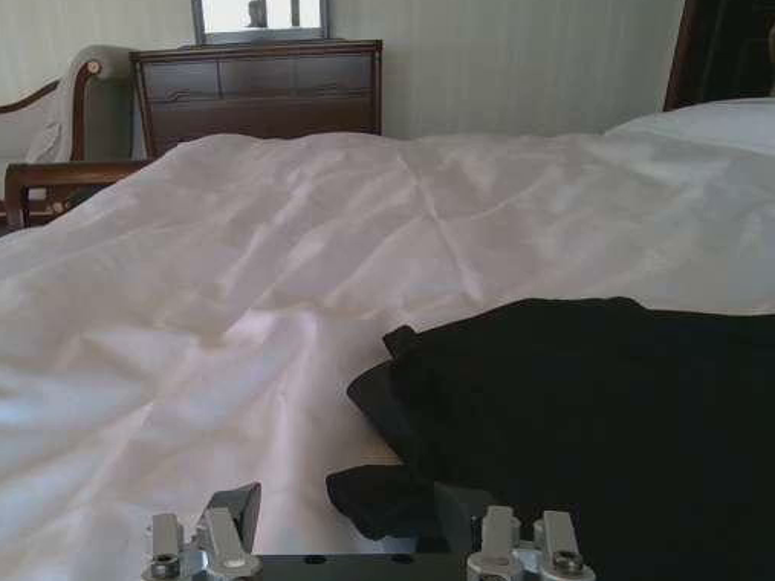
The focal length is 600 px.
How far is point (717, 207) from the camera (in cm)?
67.6
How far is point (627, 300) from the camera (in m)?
0.413
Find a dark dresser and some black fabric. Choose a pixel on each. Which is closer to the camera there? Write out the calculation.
Dark dresser: at (289, 89), depth ≈ 275.8 cm
Black fabric: at (619, 413), depth ≈ 29.8 cm
Comparison: 29.8 < 275.8
Answer: black fabric
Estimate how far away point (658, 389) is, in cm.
32.0
